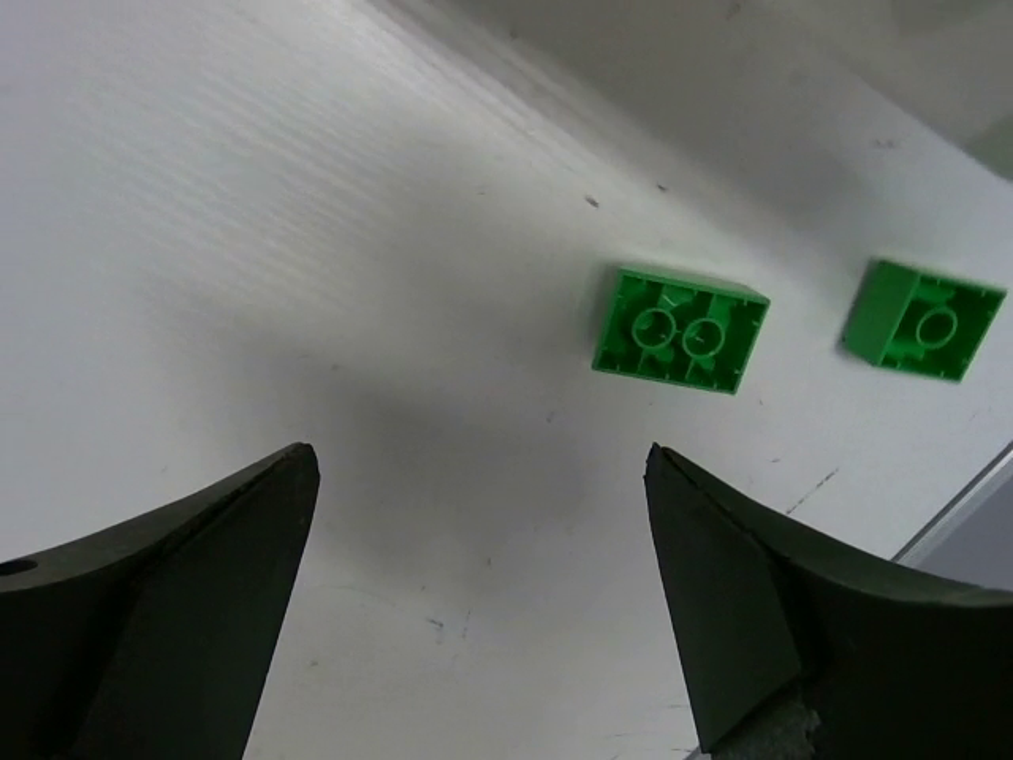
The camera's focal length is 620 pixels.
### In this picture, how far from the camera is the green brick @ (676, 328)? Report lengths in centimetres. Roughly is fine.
19 centimetres

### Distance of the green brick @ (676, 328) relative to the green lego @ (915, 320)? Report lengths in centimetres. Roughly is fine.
8 centimetres

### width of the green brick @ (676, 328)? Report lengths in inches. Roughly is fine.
2 inches

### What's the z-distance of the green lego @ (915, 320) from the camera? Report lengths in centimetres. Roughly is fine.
19 centimetres

